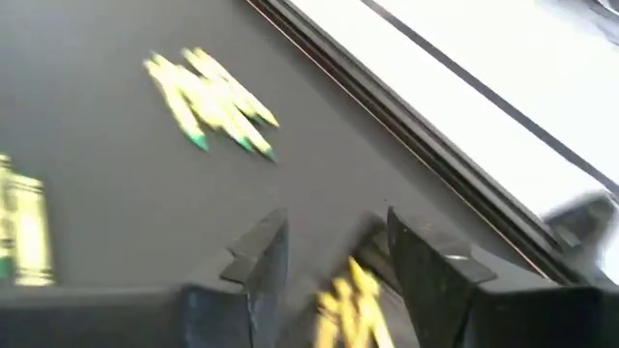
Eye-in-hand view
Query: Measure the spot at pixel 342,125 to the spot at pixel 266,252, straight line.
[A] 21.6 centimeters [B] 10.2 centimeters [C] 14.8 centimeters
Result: A
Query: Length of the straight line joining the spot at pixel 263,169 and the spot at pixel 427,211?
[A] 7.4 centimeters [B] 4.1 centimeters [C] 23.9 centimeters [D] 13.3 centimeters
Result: D
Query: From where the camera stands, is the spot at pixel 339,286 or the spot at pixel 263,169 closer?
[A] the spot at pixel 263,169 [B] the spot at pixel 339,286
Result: B
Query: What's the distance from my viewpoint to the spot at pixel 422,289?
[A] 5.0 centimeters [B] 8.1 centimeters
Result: B
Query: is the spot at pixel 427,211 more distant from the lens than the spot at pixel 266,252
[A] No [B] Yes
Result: B
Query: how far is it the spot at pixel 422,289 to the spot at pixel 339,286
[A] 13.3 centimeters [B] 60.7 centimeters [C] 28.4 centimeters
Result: A
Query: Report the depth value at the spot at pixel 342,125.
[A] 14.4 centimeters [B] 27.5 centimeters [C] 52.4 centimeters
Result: B
